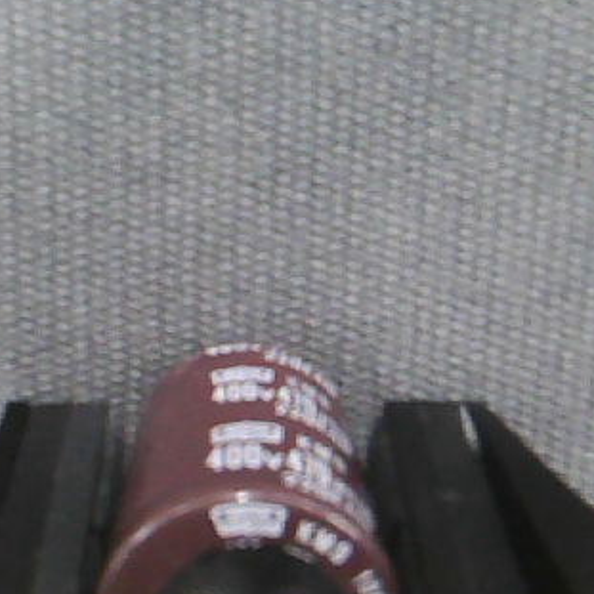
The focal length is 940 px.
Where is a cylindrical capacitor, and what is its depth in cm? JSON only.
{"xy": [247, 593], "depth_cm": 8.6}
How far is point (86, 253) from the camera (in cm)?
12.6
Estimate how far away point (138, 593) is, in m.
0.09
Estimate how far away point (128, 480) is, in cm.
10.0
